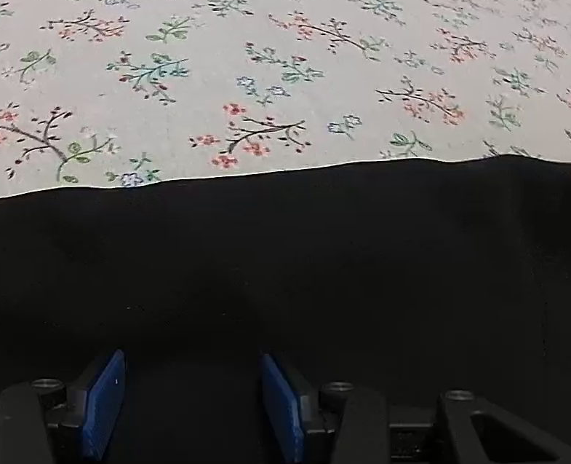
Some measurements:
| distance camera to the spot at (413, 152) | 257 millimetres |
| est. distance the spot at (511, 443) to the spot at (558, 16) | 544 millimetres |
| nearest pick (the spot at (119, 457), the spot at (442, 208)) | the spot at (119, 457) |
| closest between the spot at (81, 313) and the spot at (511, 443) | the spot at (511, 443) |
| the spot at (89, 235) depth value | 153 millimetres |
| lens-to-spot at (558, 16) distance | 486 millimetres |
